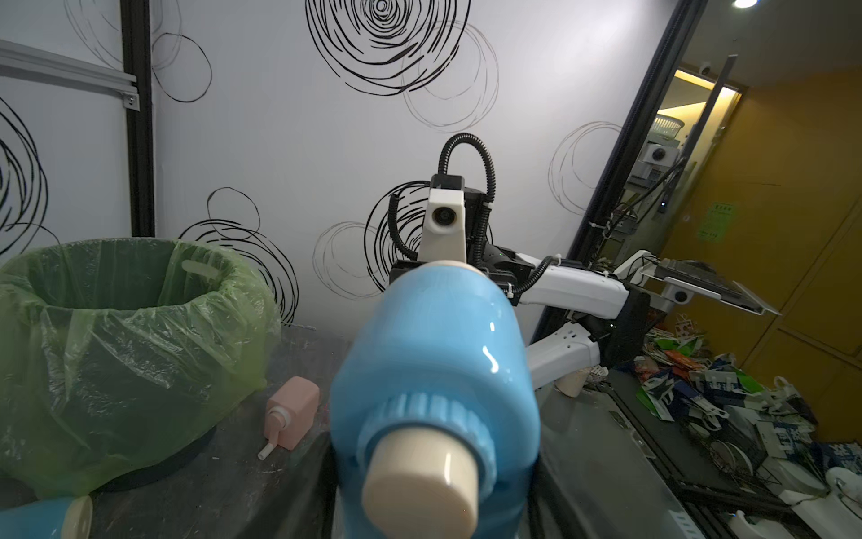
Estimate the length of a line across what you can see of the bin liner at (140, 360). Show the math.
Actual span ≈ 27.1 cm
Edge pixels: (140, 238), (140, 467)
Span in pixels = 467 − 238 = 229 px
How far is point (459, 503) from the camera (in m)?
0.06
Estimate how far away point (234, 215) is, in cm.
71.5
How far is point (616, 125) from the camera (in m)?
0.67
